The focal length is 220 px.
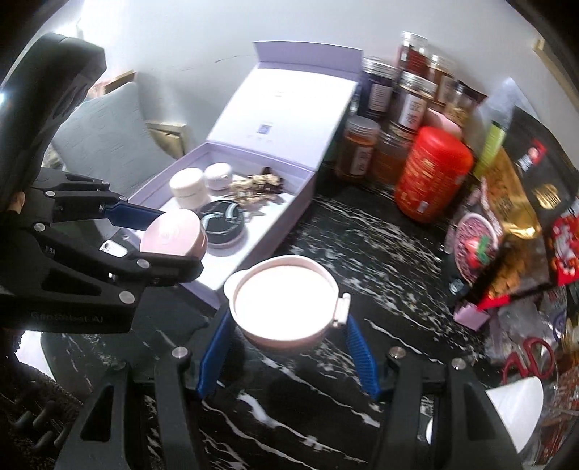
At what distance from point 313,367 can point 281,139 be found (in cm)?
32.8

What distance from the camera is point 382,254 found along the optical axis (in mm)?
305

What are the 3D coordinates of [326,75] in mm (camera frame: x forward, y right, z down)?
(309, 71, -319)

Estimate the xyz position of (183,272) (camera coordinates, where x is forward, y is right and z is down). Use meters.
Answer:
(0.128, -0.065, 0.014)

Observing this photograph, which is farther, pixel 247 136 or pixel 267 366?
pixel 247 136

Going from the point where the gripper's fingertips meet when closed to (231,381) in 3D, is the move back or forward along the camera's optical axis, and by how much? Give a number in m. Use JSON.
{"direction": "forward", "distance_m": 0.072}

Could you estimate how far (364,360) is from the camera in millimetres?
77

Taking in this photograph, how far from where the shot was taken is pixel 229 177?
0.347 metres

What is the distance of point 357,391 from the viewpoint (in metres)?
0.199

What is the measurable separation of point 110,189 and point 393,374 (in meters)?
0.952

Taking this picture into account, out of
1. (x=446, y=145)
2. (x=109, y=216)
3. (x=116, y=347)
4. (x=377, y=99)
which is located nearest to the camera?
(x=109, y=216)

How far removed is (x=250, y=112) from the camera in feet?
1.127

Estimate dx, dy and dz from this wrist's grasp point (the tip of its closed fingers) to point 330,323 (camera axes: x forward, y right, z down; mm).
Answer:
(-26, 20, -1)

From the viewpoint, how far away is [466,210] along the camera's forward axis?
250mm

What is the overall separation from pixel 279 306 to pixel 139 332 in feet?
0.725

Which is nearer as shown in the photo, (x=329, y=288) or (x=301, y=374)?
(x=329, y=288)

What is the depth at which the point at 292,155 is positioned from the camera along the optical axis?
32.1 centimetres

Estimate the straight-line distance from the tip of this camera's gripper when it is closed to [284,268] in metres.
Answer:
0.026

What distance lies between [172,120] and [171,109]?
0.058 meters

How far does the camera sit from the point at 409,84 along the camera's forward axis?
244mm

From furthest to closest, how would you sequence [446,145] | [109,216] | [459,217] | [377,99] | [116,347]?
[377,99], [459,217], [446,145], [116,347], [109,216]

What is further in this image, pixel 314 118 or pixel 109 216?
pixel 314 118

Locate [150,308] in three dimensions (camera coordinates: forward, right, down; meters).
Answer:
(0.241, -0.177, 0.074)

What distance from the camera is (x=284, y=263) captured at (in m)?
0.135

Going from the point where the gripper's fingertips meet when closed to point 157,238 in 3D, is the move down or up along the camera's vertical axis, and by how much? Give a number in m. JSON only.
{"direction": "up", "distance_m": 0.045}

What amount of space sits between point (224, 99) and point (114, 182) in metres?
0.520

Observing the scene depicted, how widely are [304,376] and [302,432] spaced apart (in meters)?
0.066
